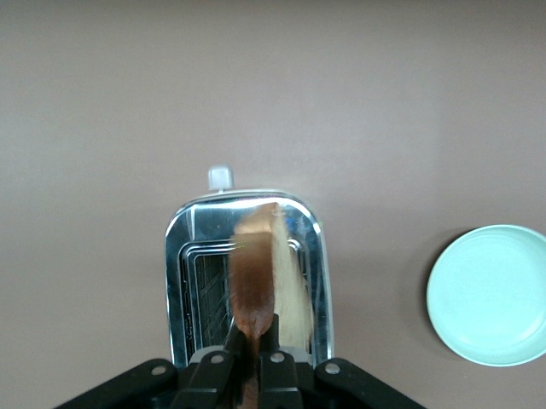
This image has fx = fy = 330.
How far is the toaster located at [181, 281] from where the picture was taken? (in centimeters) Somewhere near 30.4 centimeters.
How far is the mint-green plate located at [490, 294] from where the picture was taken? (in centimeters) Somewhere near 46.8 centimeters.
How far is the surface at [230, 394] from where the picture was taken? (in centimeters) Somewhere near 11.4 centimeters.
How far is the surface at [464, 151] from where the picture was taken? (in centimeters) Somewhere near 46.8 centimeters.
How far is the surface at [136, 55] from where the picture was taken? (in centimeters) Somewhere near 48.3 centimeters.
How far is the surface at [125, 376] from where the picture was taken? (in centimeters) Somewhere near 10.7 centimeters.
